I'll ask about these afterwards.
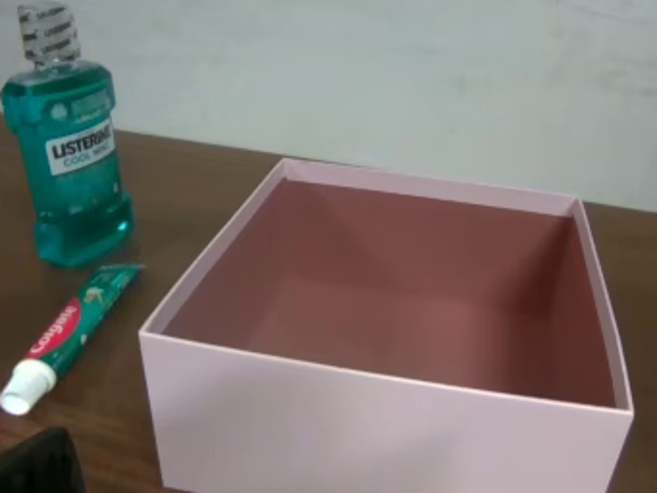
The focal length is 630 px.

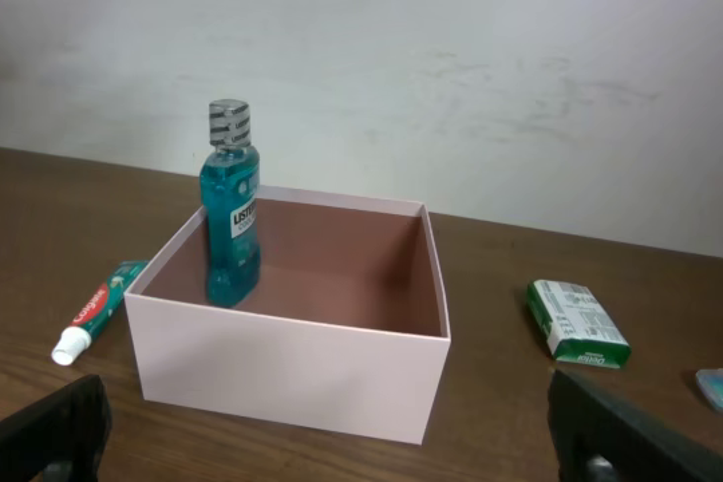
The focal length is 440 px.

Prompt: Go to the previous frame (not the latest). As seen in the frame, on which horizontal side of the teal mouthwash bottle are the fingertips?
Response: right

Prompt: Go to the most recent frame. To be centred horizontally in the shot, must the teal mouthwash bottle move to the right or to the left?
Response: right

